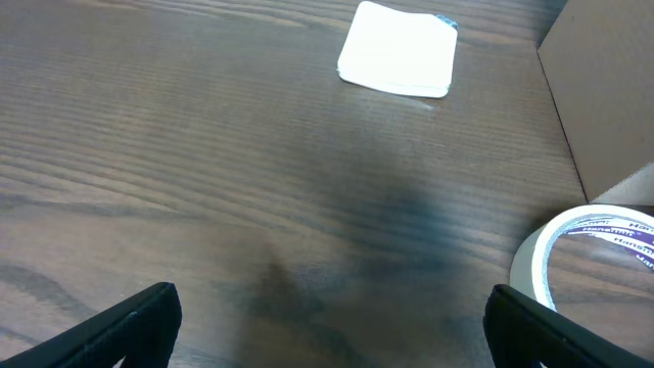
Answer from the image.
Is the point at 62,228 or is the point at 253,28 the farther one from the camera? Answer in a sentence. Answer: Between the point at 62,228 and the point at 253,28, the greater distance from the camera belongs to the point at 253,28.
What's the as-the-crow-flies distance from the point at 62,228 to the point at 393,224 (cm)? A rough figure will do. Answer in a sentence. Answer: A string stretched from the point at 62,228 to the point at 393,224 would measure 20 centimeters.
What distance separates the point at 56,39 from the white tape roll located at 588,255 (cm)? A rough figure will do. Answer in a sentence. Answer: Taking depth into account, the point at 56,39 and the white tape roll located at 588,255 are 42 centimeters apart.
